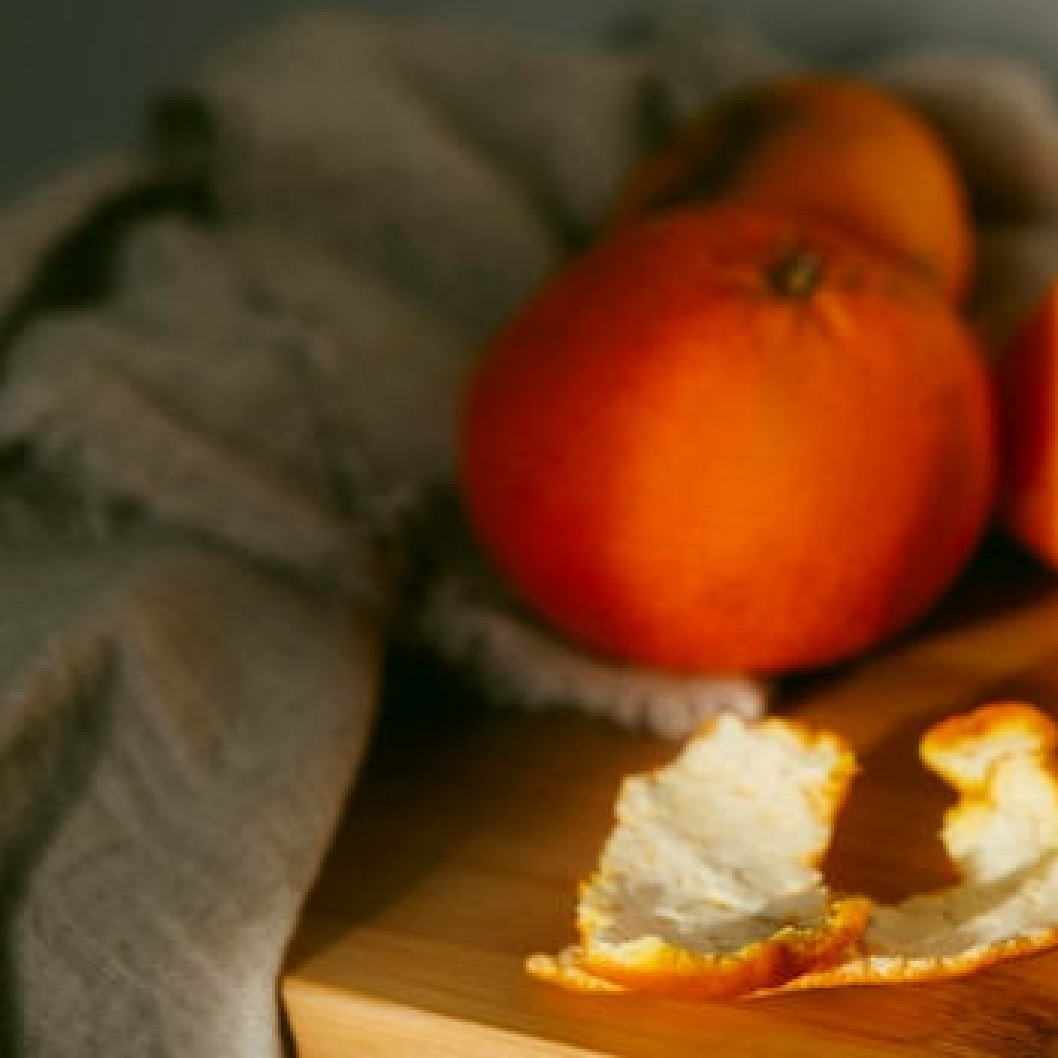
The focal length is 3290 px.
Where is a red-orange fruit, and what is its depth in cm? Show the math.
Position in the image: (733, 442)
Edges: (460, 454), (993, 436)
Size in the image = sqrt((993 - 460)^2 + (454 - 436)^2) = 533 px
Actual size ≈ 7.2 cm
Depth = focal length * actual size / size in the image = 3290 * 7.2 / 533 = 44.4 cm
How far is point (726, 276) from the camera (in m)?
0.45
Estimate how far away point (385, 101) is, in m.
0.55
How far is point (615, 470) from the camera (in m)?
0.44
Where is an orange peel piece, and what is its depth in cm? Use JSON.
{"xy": [769, 847], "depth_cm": 41.8}
